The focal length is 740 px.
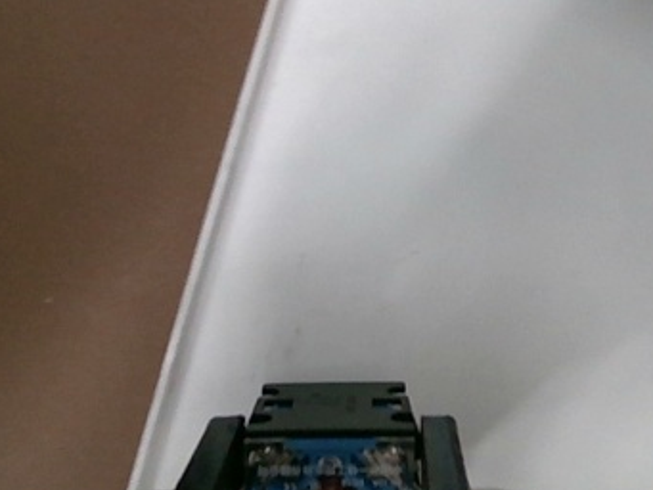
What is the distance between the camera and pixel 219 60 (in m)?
0.237

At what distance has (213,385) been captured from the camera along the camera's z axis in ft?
0.567

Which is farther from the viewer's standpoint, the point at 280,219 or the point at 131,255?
the point at 131,255

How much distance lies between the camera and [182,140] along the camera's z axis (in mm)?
243

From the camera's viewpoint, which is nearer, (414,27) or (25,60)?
(414,27)

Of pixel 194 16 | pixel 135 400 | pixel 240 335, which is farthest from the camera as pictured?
pixel 135 400

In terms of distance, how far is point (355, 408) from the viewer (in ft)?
0.509

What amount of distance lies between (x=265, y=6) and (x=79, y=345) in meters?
0.129

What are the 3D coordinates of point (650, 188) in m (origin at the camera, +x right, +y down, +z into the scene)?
(0.074, -0.013, 0.163)

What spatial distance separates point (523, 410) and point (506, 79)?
77 millimetres

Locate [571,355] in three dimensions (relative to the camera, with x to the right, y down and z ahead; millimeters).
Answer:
(57, 26, 172)

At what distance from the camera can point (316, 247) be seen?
0.167m

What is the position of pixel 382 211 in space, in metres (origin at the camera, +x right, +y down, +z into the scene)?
(0.013, -0.008, 0.165)

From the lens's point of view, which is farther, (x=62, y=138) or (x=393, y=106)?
(x=62, y=138)

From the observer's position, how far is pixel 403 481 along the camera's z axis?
5.66 inches

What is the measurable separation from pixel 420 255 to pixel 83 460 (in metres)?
0.162

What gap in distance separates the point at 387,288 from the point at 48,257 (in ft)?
0.443

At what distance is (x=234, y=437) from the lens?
155mm

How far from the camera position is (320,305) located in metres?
0.170

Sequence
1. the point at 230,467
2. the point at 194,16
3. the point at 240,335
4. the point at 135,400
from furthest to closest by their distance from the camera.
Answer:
1. the point at 135,400
2. the point at 194,16
3. the point at 240,335
4. the point at 230,467

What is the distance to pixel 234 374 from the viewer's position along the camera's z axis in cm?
17.2

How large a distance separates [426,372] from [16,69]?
164 millimetres
